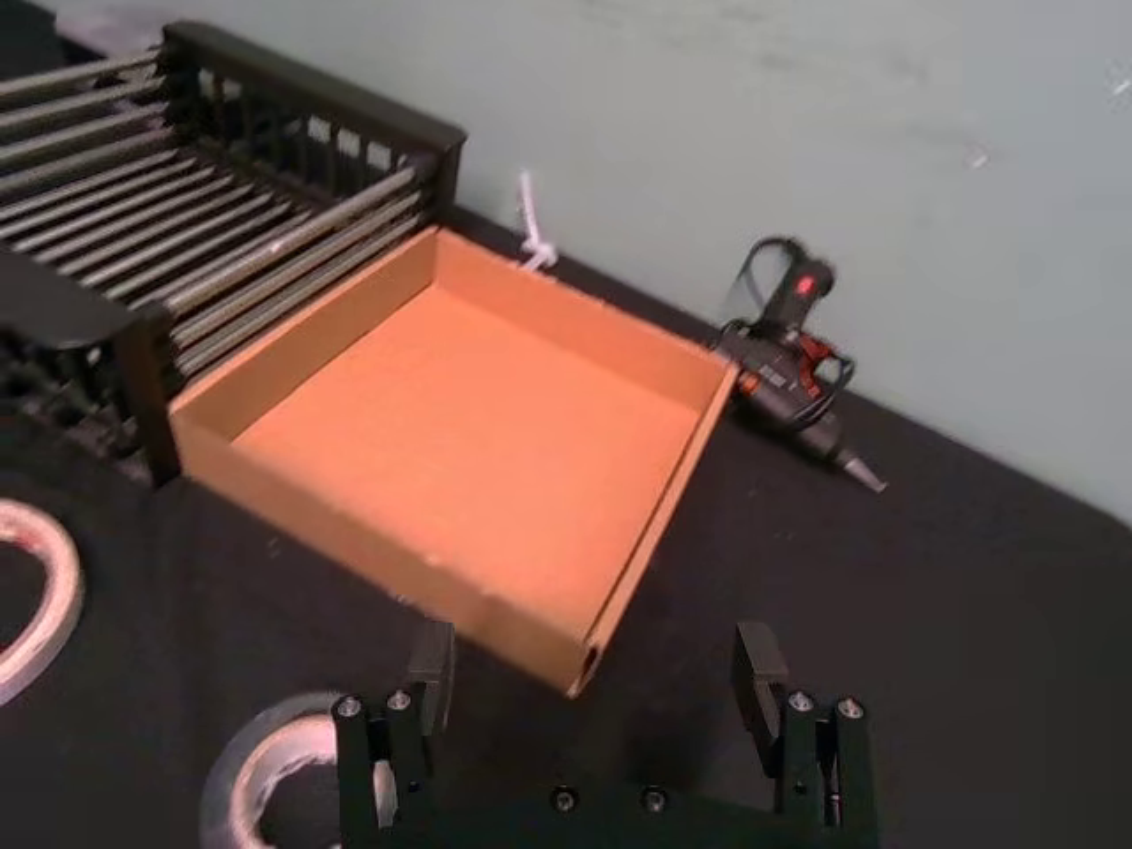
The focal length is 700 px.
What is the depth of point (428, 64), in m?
0.484
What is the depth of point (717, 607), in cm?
31.5
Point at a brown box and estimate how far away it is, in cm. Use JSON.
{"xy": [466, 428], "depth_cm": 35.7}
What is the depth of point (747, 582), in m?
0.328
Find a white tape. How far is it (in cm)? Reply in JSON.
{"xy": [29, 529], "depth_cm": 26.3}
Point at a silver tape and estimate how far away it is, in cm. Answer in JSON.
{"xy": [289, 738], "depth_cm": 22.9}
